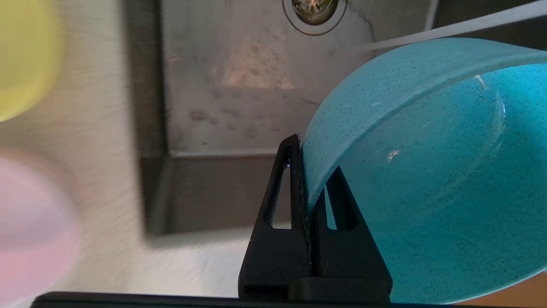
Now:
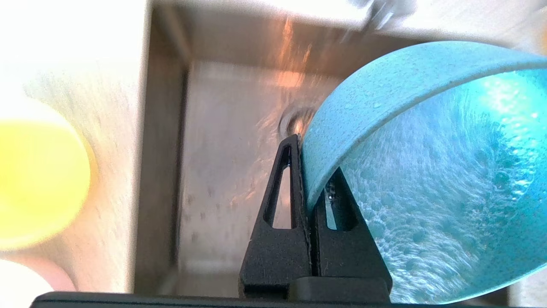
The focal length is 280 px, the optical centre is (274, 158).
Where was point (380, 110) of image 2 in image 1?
on the gripper
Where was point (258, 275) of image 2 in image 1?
on the gripper
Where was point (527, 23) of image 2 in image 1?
out of view
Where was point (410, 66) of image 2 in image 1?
on the gripper
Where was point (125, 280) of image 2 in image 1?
[130, 176]
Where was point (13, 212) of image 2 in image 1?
out of view
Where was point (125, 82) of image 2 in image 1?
out of view
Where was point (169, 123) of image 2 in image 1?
out of view
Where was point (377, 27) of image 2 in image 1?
out of view
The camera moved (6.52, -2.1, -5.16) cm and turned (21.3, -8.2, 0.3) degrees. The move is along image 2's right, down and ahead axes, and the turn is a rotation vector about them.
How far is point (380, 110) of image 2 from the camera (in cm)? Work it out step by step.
Match in image 1: it moves with the camera, so can't triangulate
Depth by eye: about 7.8 cm
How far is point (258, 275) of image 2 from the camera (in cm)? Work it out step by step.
Match in image 1: it moves with the camera, so can't triangulate
Depth by eye: about 7.2 cm
